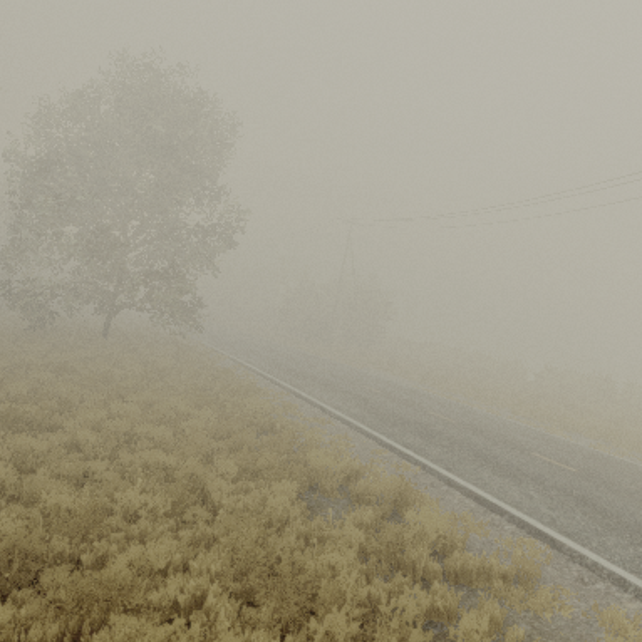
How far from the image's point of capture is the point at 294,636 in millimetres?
5743

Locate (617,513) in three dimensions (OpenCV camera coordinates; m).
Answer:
(5.77, 3.69, 10.36)

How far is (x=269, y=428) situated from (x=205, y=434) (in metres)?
2.59

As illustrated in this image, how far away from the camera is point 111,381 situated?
17.9m

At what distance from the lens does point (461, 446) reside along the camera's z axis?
1449 centimetres

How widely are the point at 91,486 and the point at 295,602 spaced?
4.58 metres

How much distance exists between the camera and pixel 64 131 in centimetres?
2544

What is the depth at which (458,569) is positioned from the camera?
7.44 metres

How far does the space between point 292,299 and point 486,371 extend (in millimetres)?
21629

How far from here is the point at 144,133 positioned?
81.4ft

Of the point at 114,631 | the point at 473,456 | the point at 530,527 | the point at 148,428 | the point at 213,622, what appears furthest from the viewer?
the point at 473,456

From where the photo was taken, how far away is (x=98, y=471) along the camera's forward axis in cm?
999

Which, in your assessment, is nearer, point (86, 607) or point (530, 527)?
point (86, 607)

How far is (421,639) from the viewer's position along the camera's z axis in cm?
577

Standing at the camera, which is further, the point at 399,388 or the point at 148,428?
the point at 399,388

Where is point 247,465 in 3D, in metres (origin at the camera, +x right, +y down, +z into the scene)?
(-1.36, 2.73, 10.79)

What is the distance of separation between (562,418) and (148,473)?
17.2m

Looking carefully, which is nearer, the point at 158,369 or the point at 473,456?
the point at 473,456

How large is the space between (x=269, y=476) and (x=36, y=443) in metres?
4.09

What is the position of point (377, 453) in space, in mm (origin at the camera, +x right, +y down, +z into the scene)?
(1481, 3241, 13653)

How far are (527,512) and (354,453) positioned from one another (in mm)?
4531

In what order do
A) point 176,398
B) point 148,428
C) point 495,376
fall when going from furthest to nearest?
1. point 495,376
2. point 176,398
3. point 148,428

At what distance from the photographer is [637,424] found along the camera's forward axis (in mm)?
22372
